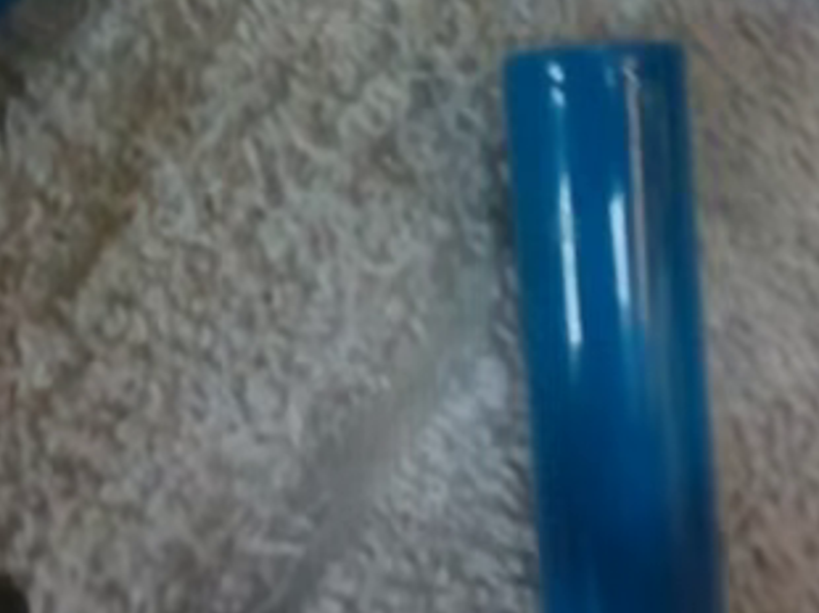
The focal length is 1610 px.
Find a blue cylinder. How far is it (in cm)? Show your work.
Location: (598, 125)
Endpoints: (529, 396), (703, 383)
Apparent span = √((703 - 529)² + (396 - 383)²) = 174 px
Actual span ≈ 1.7 cm
Distance from the camera = focal length · actual span / apparent span = 1610 · 1.7 / 174 = 15.7 cm
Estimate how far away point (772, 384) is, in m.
0.17
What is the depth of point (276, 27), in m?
0.17
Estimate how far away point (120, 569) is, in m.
0.16
